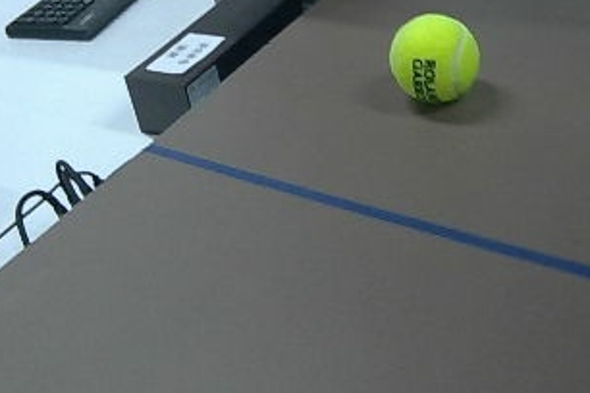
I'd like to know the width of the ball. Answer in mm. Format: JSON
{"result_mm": 75}
